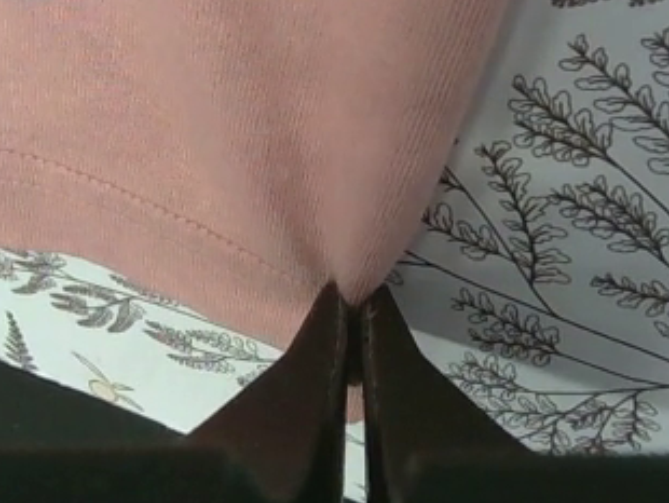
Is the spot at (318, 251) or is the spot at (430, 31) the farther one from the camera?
Comparing the spot at (318, 251) with the spot at (430, 31), the object at greater depth is the spot at (318, 251).
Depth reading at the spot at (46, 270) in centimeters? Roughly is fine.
The depth of the spot at (46, 270) is 20 centimeters.
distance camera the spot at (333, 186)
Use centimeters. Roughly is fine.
The spot at (333, 186) sits 13 centimeters from the camera.
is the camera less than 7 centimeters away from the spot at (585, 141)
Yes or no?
no
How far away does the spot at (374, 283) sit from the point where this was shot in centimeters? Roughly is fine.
The spot at (374, 283) sits 14 centimeters from the camera.
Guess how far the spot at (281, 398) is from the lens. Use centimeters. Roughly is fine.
From the viewpoint of this photo, the spot at (281, 398) is 9 centimeters away.
